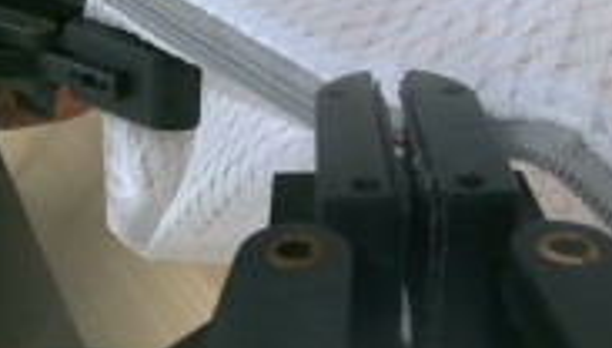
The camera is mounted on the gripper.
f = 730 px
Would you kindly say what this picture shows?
It shows a black gripper at a grey strip on a white mesh fabric item, with another dark device at the upper left.
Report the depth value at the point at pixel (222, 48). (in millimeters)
161
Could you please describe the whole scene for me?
A black two-fingered gripper reaches in from the bottom of the view, with its fingers close together over a white mesh fabric item that has a grey strip along it. Another dark gripper-like part is visible at the upper left. The fabric rests on a pale, wood-look surface.
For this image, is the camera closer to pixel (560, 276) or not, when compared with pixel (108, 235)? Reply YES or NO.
YES
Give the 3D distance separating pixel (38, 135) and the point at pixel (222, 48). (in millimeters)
270
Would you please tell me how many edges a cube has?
12 edges
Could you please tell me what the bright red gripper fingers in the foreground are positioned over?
The fingers are black, not red; they're over white mesh fabric with a grey strip.
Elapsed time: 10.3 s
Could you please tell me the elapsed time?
10.3 s
